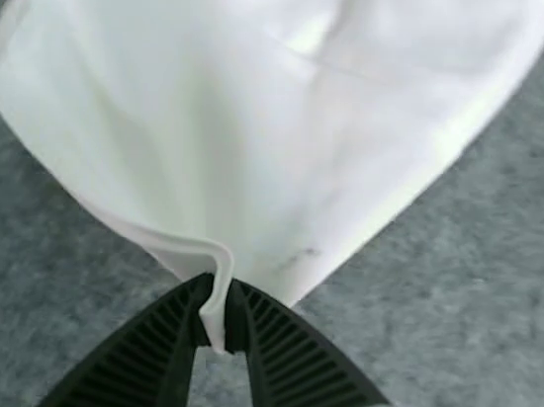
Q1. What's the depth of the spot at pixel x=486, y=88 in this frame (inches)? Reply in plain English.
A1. I'd say 5.4 inches.

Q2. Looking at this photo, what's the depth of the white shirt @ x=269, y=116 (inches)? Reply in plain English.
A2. 5.3 inches from the camera.

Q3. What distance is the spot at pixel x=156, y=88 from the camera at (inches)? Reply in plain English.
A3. Close to 5.3 inches.

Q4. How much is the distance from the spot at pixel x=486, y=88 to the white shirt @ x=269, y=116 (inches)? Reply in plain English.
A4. 2.6 inches

